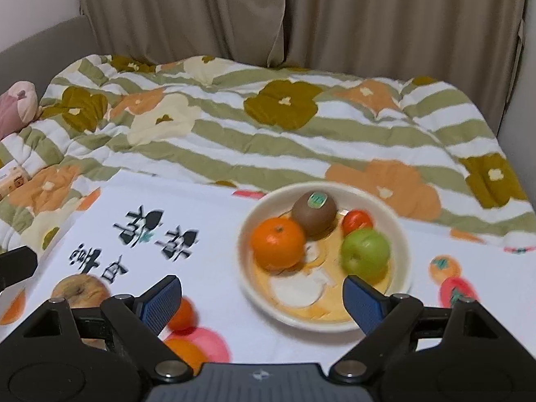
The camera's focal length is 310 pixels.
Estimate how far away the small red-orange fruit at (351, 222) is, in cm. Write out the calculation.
True span ≈ 3.5 cm
Edge pixels: (341, 226), (370, 216)
Span in pixels = √((370 - 341)² + (226 - 216)²) = 31 px
Depth = focal length × true span / span in pixels = 310 × 3.5 / 31 = 35.0 cm
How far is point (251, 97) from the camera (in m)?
0.984
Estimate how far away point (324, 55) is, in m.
1.157
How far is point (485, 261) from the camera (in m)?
0.313
